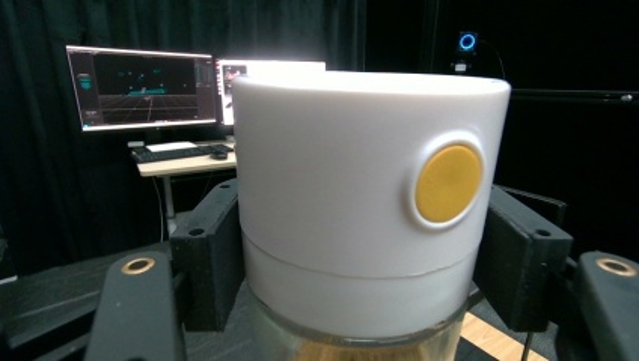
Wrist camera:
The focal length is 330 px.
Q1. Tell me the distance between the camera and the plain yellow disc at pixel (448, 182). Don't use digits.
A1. six centimetres

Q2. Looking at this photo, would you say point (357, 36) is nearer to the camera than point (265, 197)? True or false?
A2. false

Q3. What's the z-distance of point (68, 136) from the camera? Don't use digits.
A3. one hundred fifty-five centimetres

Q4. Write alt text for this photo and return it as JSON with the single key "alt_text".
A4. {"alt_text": "A dark gripper holding a white cylinder with a yellow round spot, in front of a computer desk and dark curtains."}

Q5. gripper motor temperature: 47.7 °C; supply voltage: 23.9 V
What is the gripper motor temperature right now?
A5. The gripper motor temperature is 47.7 °C.

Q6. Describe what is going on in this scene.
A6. A dark gripper is closed around a white cylindrical object with a round yellow button-like spot and a clear lower part. Behind it, a desk holds lit screens, a keyboard and a mouse. Dark curtains cover the background, and a device with a glowing blue ring is up at the right.

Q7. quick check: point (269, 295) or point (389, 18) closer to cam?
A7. point (269, 295)

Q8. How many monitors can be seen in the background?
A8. There are two monitors in the background.

